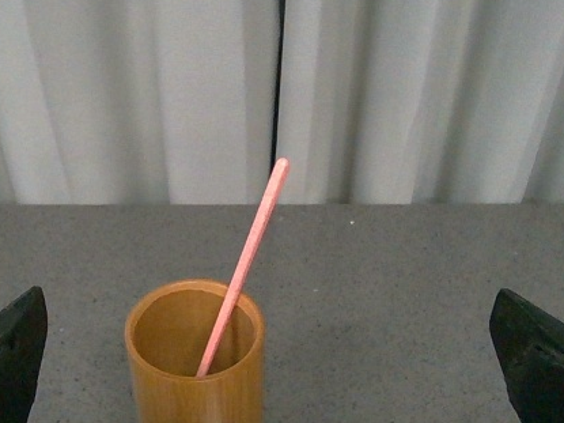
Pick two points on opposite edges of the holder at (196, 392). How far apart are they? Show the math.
True size ≈ 7.3 cm
Edge pixels: (133, 390), (261, 390)
Size in the image = 261 - 133 = 128 px
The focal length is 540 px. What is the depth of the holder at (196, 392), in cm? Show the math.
Distance = focal length × true size / size in the image = 540 × 7.3 / 128 = 30.8 cm
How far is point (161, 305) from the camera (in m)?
0.33
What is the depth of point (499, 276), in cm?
54.3
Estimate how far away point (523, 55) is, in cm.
57.8
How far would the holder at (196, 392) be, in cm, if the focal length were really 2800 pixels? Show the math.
Distance = focal length × true size / size in the image = 2800 × 7.3 / 128 = 159.7 cm
